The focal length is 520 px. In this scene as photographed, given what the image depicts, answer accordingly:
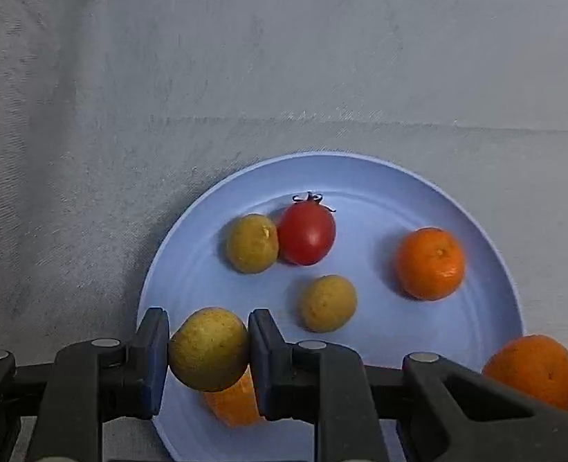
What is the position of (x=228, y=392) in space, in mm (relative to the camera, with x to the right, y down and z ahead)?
(-22, 69, 212)

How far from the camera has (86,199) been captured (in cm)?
26.2

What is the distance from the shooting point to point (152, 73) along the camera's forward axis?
0.318 m

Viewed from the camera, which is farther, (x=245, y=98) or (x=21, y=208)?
(x=245, y=98)

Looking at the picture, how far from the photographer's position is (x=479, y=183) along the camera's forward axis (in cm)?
32.6

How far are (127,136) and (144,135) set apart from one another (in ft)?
0.034

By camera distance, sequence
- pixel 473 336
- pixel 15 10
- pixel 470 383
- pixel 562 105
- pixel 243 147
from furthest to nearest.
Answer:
pixel 562 105, pixel 243 147, pixel 473 336, pixel 15 10, pixel 470 383

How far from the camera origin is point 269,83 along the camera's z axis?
33.3 centimetres

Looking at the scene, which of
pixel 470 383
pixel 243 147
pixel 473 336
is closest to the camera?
pixel 470 383

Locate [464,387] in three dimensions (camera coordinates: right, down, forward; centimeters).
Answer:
(3.5, 3.0, 9.2)

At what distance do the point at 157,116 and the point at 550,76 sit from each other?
32.4 cm

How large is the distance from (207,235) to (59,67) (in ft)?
0.412

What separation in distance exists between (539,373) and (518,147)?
231mm

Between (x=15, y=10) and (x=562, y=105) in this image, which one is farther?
(x=562, y=105)

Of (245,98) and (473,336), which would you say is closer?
(473,336)

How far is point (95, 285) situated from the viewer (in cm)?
24.2

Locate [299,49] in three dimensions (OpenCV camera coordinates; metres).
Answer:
(0.013, -0.128, 0.351)

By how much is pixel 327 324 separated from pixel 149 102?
0.174 meters

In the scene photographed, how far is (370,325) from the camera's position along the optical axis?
0.265m

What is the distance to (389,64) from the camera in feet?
1.177

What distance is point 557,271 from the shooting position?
30.7 centimetres

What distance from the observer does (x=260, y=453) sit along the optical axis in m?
0.227

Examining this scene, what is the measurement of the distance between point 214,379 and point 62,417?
58 millimetres
